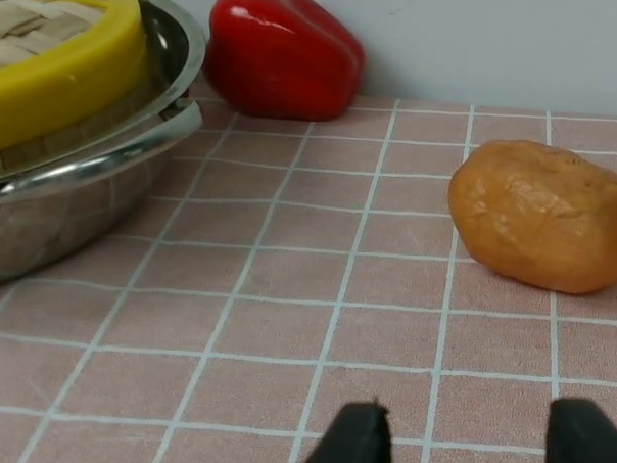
Query: What distance is the spot at pixel (x=464, y=320) from the camera at, in metres? Just the number.
Result: 0.369
Query: Depth to the spot at pixel (x=168, y=256), please. Answer in metres. Just the number.
Result: 0.417
Query: Depth-wise, the spot at pixel (x=454, y=122) or the spot at pixel (x=163, y=313): which comes first?
Result: spot at pixel (x=163, y=313)
Query: From the camera's point of view, is the spot at pixel (x=184, y=443) or the spot at pixel (x=14, y=306) farther away?
Result: spot at pixel (x=14, y=306)
Query: Could you estimate how far the spot at pixel (x=243, y=460) is from the camera, in metres? Just the number.
Result: 0.317
